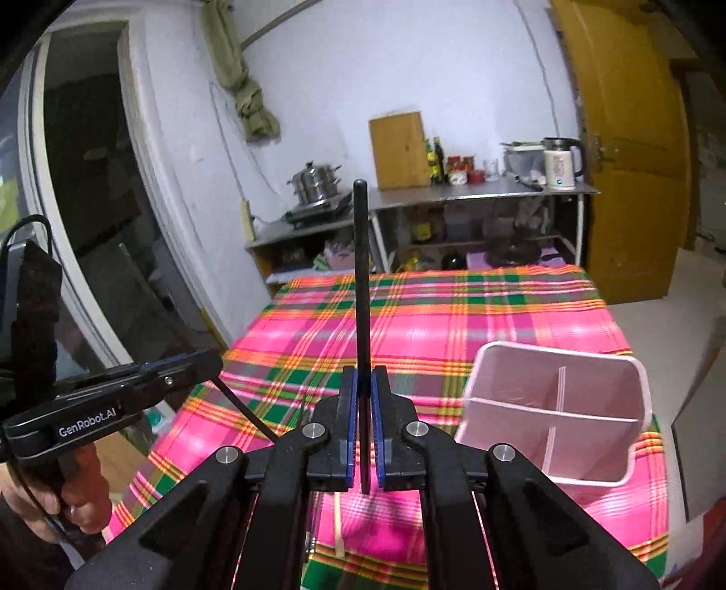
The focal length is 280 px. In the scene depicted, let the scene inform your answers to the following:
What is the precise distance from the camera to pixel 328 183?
4.462ft

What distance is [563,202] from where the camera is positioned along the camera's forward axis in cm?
116.9

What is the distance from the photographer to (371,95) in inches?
49.72

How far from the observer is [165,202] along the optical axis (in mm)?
1028

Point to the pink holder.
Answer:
[635, 377]

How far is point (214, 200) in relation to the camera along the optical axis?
1223 mm

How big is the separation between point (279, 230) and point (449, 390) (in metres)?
1.35

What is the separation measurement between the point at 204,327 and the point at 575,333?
84.59 inches

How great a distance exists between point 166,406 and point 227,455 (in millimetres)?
1311

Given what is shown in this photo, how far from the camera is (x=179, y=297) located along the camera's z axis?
1.82 m

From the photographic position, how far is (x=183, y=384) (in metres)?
0.13

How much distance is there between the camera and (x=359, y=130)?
55.27 inches

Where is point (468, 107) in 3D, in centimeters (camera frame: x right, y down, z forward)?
(59.1, -108.0, 116.5)

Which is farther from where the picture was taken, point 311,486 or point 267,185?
point 267,185

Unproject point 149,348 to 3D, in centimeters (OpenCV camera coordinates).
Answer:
(-201.5, 42.1, 210.0)

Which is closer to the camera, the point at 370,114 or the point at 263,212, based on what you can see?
the point at 370,114

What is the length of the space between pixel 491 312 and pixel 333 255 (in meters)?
1.03

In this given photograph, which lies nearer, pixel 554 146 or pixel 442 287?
pixel 442 287
